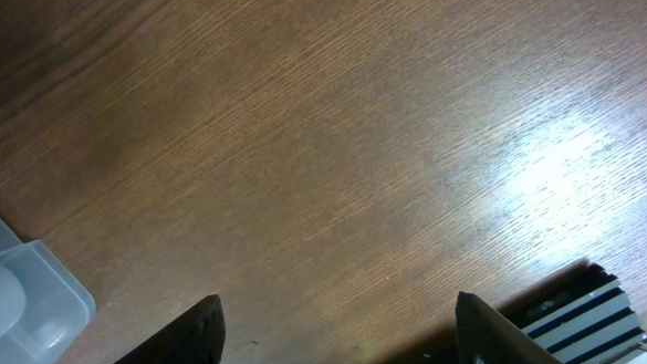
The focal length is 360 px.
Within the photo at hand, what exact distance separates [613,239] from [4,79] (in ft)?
1.44

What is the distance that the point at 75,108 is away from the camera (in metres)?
0.24

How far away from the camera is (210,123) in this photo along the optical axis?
245mm

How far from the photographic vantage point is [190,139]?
24.8 centimetres

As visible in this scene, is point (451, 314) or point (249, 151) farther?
point (451, 314)

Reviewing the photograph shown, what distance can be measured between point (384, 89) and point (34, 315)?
0.30 m

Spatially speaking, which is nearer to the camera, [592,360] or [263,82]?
[263,82]

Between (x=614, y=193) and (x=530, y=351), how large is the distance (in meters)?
0.25

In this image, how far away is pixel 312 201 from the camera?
256mm

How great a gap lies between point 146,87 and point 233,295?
0.529 feet

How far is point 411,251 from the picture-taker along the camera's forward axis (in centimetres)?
26.4

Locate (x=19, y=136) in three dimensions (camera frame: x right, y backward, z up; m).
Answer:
(-0.209, -0.250, 0.031)

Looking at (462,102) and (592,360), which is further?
(592,360)

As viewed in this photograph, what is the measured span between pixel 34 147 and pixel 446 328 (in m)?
0.33

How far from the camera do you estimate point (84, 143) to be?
0.25 metres

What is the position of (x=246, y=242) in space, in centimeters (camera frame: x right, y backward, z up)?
(-5.7, -26.5, -4.5)

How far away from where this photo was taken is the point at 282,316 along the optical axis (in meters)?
0.28

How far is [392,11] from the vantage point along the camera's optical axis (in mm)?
225

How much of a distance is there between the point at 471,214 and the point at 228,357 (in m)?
0.22

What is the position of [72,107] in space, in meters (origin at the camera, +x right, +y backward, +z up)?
(-0.169, -0.244, 0.050)

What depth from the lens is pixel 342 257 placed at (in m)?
0.27
